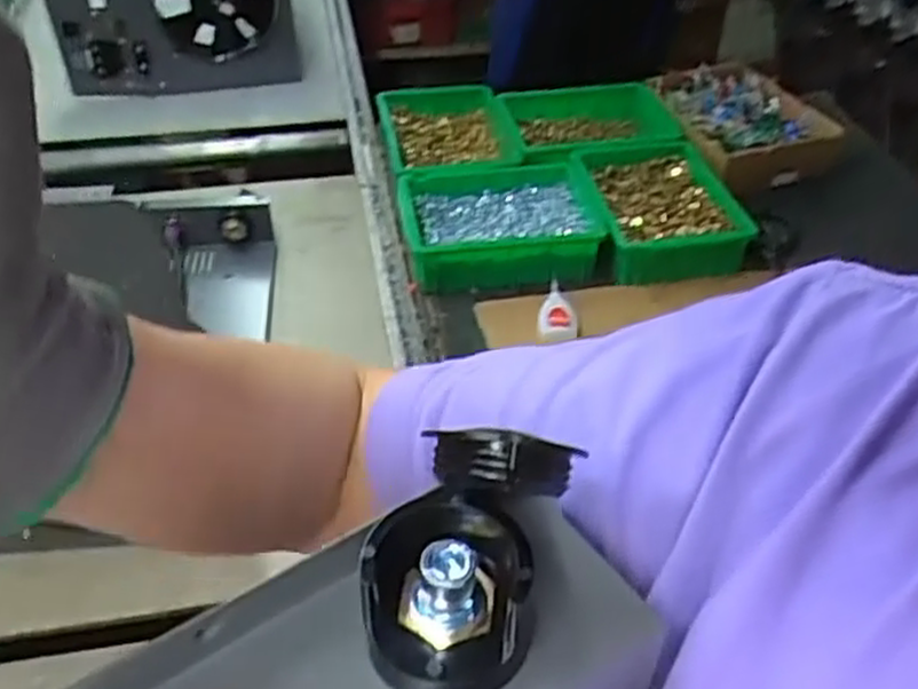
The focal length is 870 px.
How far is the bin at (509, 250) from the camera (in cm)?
110.5
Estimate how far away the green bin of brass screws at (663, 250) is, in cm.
112.0
